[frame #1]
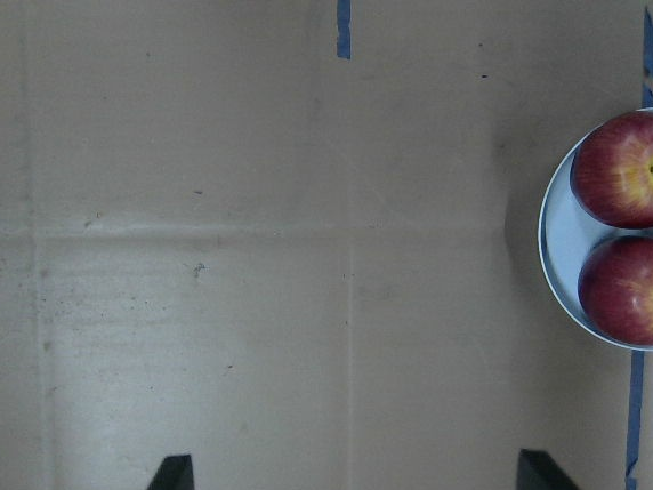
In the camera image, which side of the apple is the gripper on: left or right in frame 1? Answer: left
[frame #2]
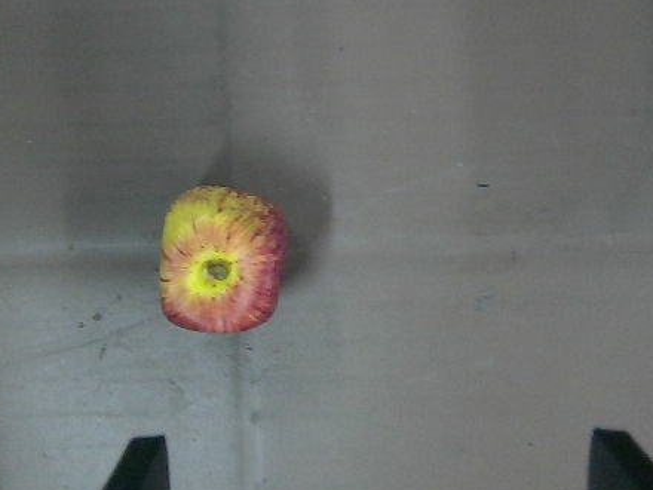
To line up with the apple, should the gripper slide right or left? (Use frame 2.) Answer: left
